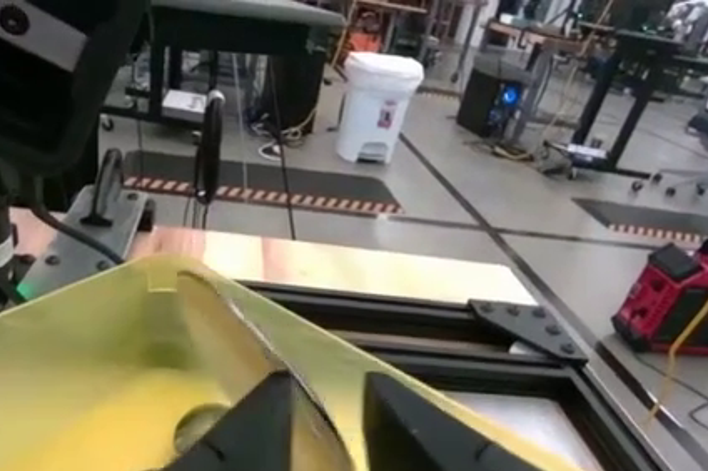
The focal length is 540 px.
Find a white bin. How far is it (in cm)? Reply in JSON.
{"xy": [383, 74], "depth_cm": 310.5}
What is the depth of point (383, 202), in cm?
286.6
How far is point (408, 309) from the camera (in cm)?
35.5
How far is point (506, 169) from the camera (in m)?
3.73
